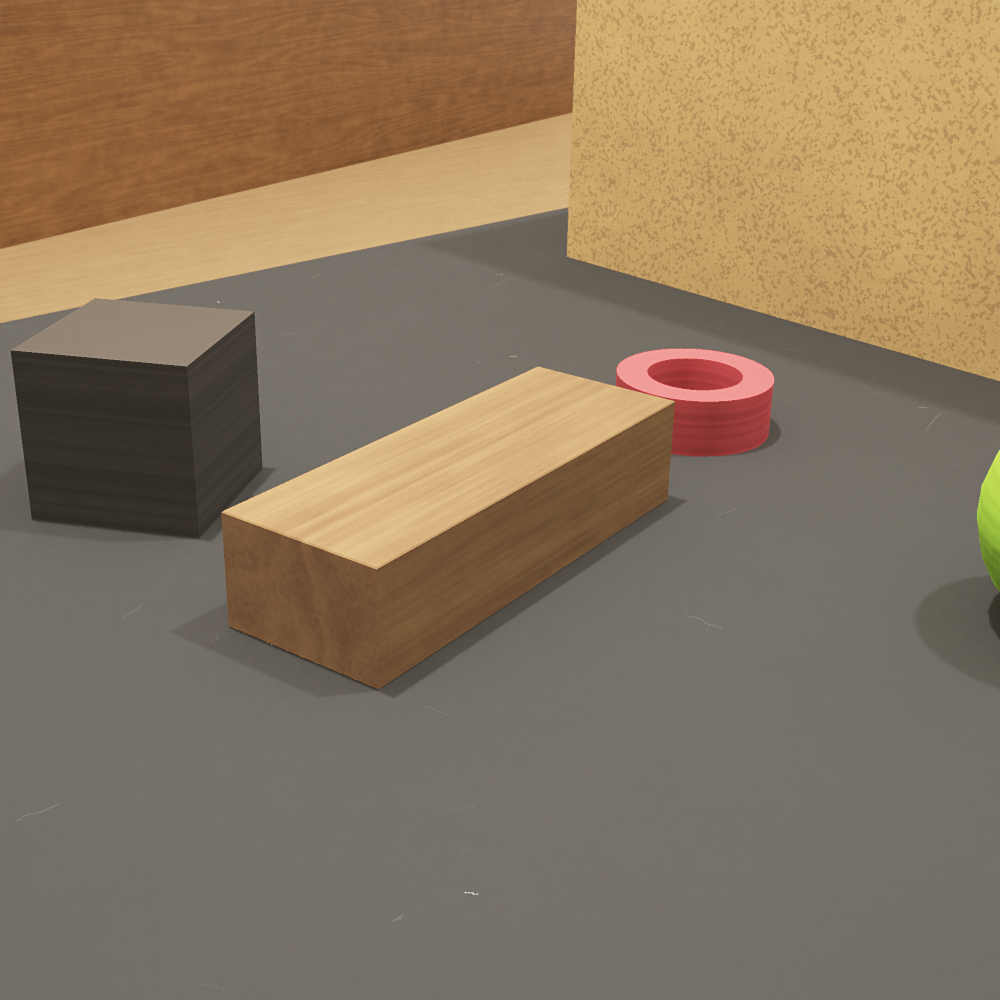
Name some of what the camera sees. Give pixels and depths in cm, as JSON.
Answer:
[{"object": "block", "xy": [139, 415], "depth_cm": 39.4}]

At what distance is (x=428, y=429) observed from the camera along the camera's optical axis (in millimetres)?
399

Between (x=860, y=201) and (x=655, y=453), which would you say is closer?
(x=655, y=453)

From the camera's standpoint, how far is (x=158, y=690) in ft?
1.095

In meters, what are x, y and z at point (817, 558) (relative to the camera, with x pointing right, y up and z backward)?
(0.088, -0.016, -0.403)

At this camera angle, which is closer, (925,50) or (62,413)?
(62,413)

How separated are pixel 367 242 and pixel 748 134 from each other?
3.477m

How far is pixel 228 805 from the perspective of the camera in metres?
0.295

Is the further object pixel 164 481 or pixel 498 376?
pixel 498 376

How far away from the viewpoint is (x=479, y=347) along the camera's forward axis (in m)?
0.564

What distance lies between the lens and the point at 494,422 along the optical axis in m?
0.404

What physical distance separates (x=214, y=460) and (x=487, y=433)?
0.079 metres

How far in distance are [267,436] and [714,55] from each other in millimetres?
260

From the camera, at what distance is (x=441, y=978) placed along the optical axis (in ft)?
0.825

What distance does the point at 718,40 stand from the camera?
0.592 meters

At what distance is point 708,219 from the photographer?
621mm

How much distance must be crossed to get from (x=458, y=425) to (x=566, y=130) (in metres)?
5.394

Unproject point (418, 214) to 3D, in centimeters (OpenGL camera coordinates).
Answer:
(-24.2, 84.9, -430.3)
